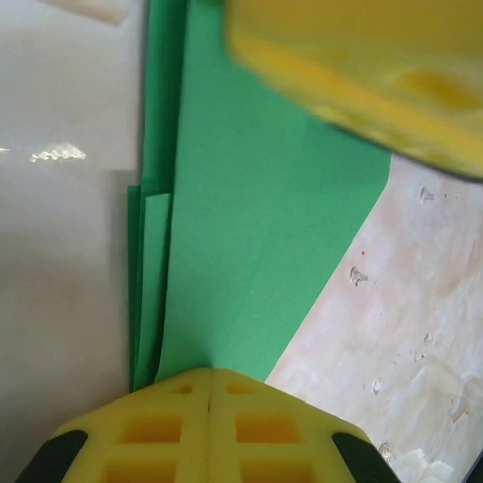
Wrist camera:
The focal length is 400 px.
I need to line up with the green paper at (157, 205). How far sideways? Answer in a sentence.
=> Laterally, the green paper at (157, 205) lies away from the gripper tips by 0.010 m left.
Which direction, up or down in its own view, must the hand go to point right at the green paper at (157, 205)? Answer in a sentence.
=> Aiming the end effector at the green paper at (157, 205) requires, in the camera image, a move up.
